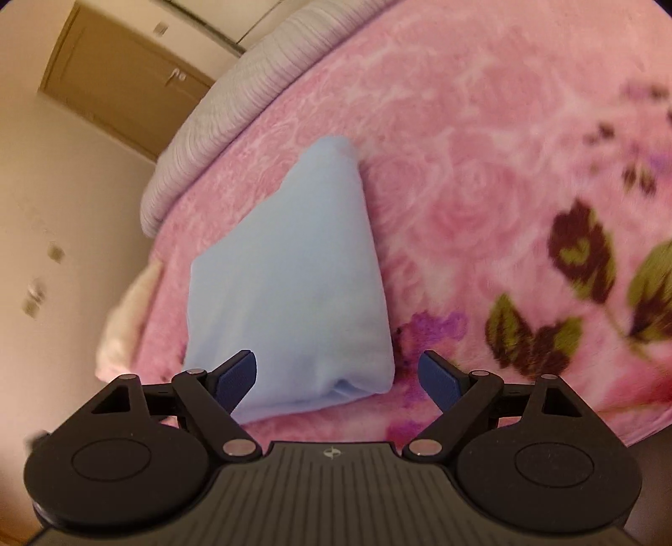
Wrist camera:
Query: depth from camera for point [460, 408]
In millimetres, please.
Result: The scene depth at point [460, 408] is 72 mm.
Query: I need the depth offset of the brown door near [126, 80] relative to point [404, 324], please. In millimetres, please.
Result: The extra depth of the brown door near [126, 80] over point [404, 324] is 1296 mm.
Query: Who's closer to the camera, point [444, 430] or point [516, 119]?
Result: Comparing how far point [444, 430] and point [516, 119] are from the camera, the nearer is point [444, 430].
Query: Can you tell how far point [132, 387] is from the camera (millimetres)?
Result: As far as I can tell, point [132, 387] is 73 mm from the camera.
